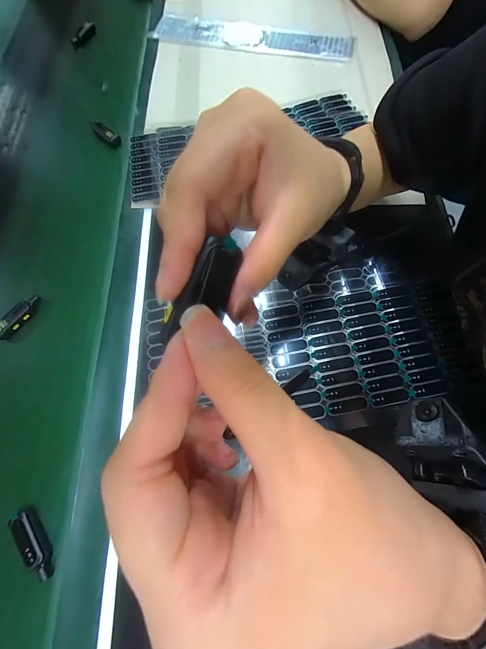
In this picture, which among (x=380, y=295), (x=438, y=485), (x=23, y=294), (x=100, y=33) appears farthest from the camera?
(x=23, y=294)

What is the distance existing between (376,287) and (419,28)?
0.443 metres

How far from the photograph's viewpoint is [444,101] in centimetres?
18.4

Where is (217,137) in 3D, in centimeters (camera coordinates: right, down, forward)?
(-0.8, -6.1, 8.7)

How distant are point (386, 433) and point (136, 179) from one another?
40.7 cm

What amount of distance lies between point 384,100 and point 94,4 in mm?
637

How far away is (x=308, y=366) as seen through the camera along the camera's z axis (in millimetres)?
266

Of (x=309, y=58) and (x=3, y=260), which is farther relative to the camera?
(x=3, y=260)

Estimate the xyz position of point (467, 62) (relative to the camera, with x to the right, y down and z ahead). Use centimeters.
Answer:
(14.6, -16.9, 17.1)

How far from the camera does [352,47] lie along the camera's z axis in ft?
1.392

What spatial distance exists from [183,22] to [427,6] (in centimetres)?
38.2

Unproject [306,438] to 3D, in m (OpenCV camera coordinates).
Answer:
(0.015, 0.027, 0.063)

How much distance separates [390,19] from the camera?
417 mm

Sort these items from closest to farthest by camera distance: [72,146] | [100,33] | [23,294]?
[100,33] < [72,146] < [23,294]

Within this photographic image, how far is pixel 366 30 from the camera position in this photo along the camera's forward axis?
423 mm

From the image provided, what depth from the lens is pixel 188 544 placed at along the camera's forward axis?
6.0cm

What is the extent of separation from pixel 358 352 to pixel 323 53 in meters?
0.483

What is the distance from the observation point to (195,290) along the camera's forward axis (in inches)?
3.74

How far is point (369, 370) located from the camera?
263mm

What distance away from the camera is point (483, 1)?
1.516ft

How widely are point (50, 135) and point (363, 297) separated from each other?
1084 mm

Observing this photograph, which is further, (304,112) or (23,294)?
(23,294)

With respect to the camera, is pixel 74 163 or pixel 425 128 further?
pixel 74 163
